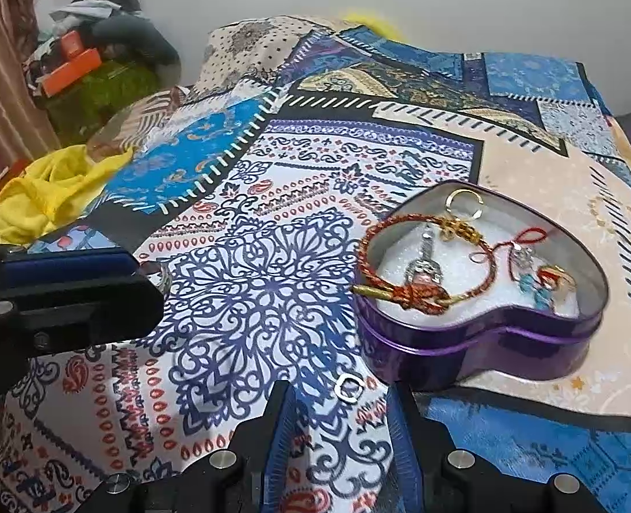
Query: Find the depth of the purple heart-shaped tin near 474,342.
Result: 103 millimetres
Query: I want to know how far the point at 466,420 is from the camera.
Result: 103 millimetres
Query: Distance of the point at 217,24 from camera < 860 millimetres?
Result: no
Query: What's the range from the camera to the point at 384,134?
Result: 248 millimetres
Query: Is the point at 48,315 or is the point at 352,50 the farther one from the camera?
Result: the point at 352,50
Query: Judging from the image, how far is the point at 217,24 from the purple heart-shaped tin near 474,342?
Result: 1683 millimetres
Query: Tell me the distance from the viewpoint to the point at 160,314.
Result: 97 millimetres
